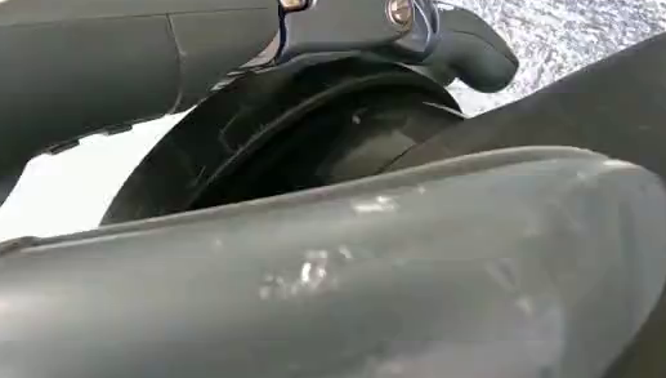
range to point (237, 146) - 8.6 centimetres
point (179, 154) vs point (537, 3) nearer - point (179, 154)
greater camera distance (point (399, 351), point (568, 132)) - point (568, 132)
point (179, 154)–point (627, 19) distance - 48.8 centimetres
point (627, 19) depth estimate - 46.7 centimetres
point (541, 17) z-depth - 51.6 centimetres
